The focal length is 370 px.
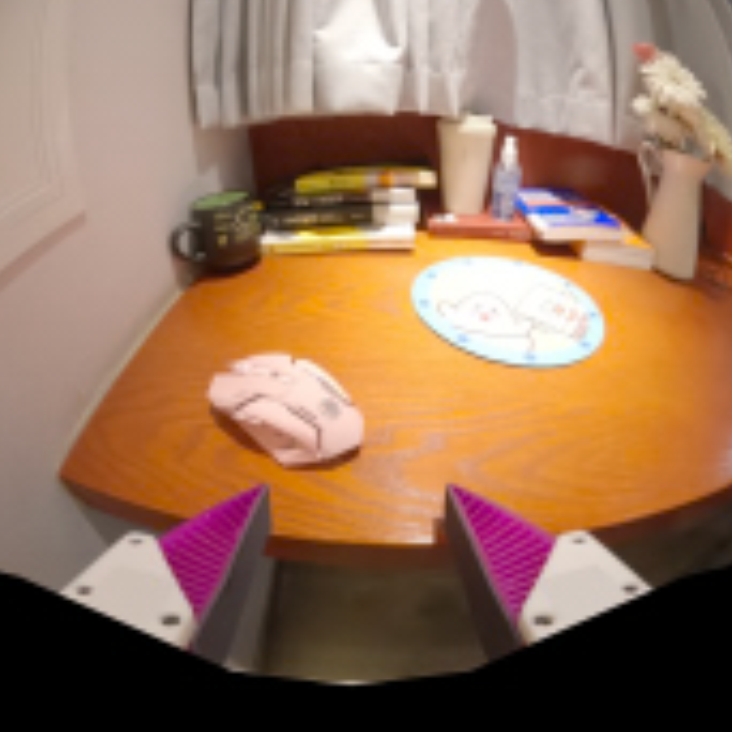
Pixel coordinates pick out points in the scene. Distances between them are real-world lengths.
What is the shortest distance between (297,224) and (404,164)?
21.2 centimetres

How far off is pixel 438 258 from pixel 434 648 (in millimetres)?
916

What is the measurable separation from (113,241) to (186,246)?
144 millimetres

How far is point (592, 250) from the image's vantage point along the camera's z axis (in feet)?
1.523

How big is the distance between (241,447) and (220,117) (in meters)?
0.464

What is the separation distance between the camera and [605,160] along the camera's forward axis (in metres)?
0.537

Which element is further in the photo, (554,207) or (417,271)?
(554,207)

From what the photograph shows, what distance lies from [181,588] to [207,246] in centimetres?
42.8

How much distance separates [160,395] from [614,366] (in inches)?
16.51

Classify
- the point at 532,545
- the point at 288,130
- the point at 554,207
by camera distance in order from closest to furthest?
the point at 532,545, the point at 554,207, the point at 288,130

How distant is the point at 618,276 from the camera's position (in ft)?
1.446

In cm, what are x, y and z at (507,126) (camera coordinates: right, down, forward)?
(25.9, -42.3, 53.3)

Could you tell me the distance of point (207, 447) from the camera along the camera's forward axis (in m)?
0.253

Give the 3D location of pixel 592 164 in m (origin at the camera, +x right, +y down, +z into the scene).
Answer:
(0.451, -0.383, 0.550)

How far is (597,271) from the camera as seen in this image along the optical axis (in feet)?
1.468

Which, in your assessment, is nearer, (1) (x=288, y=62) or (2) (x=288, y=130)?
(1) (x=288, y=62)

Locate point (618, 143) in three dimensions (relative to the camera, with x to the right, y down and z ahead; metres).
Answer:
(0.433, -0.363, 0.429)

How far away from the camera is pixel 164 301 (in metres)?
0.404

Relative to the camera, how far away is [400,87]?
0.353 metres

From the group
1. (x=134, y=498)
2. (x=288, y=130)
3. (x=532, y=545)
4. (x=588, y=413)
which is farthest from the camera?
(x=288, y=130)

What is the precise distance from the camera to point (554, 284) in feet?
1.355

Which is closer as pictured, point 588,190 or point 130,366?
point 130,366

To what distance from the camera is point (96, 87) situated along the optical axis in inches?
7.76
